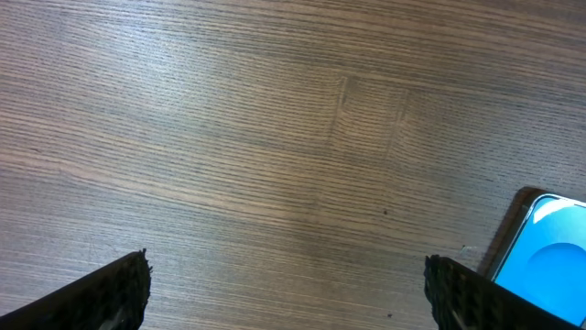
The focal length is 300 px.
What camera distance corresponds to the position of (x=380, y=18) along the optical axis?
0.165m

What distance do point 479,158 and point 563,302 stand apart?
4.54 inches

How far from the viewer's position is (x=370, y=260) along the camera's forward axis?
20.0 centimetres

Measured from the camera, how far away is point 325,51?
6.67 inches

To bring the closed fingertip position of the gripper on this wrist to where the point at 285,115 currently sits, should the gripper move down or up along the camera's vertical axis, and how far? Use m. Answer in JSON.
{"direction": "up", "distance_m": 0.064}

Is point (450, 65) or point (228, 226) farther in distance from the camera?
point (228, 226)

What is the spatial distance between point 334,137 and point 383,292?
0.114m

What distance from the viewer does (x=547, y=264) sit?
18.9 cm

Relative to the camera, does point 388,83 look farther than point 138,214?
No

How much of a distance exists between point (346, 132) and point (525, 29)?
0.113 metres

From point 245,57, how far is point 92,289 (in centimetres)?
13.9

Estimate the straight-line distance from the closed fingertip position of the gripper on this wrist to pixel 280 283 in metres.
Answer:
0.121

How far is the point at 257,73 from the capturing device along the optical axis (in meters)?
0.173

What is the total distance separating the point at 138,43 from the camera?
0.171 metres

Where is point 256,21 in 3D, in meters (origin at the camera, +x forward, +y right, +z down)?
(0.167, -0.021, -0.081)

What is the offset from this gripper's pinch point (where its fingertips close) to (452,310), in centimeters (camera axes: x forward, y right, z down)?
(-1.2, 4.6, 0.7)

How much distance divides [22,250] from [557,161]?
1.174 ft

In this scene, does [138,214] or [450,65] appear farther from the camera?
[138,214]

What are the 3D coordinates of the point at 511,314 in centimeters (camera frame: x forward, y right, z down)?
(6.2, 4.6, 3.2)

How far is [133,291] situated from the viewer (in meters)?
0.087

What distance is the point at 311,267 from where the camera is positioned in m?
0.202

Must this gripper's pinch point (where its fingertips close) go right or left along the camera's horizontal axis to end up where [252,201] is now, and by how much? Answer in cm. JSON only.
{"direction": "left", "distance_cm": 2.6}

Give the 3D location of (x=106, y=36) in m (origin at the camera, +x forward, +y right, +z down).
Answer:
(0.170, -0.108, -0.075)

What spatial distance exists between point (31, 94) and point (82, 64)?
39 millimetres

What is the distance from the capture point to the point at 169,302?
0.696 feet
